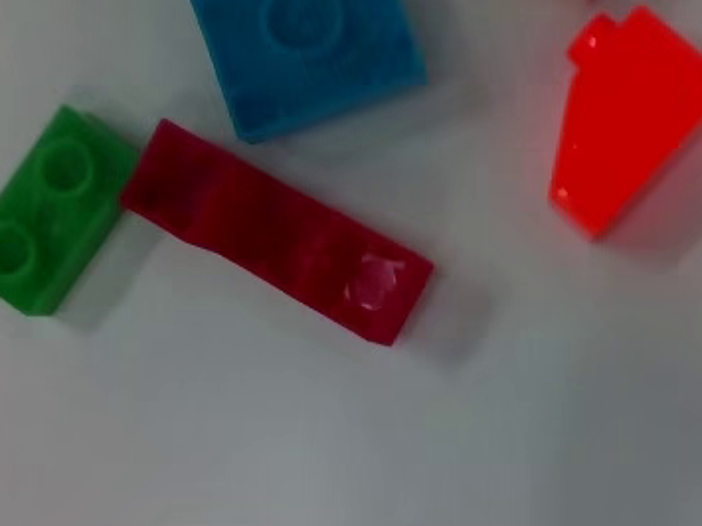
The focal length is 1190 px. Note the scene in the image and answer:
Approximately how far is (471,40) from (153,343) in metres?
0.07

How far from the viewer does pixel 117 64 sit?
0.668ft

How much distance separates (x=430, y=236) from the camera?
19.5cm

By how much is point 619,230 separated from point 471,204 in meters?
0.02

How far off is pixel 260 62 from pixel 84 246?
4.1 centimetres

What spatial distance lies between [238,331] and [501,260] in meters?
0.04

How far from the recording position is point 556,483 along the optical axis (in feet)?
0.63

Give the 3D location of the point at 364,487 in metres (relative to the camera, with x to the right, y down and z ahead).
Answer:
(0.002, 0.036, 0.195)

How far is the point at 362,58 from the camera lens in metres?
0.19

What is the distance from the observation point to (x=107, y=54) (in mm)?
204

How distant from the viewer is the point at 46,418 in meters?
0.20

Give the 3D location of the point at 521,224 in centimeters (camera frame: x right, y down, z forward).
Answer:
(2.8, -0.6, 19.3)

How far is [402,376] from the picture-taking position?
0.639ft

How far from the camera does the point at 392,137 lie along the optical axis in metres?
0.20

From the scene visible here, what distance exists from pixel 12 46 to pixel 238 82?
42mm

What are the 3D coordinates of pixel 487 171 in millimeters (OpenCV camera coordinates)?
(22, -15, 195)

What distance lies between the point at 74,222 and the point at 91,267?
10 millimetres

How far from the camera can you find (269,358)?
0.20 m
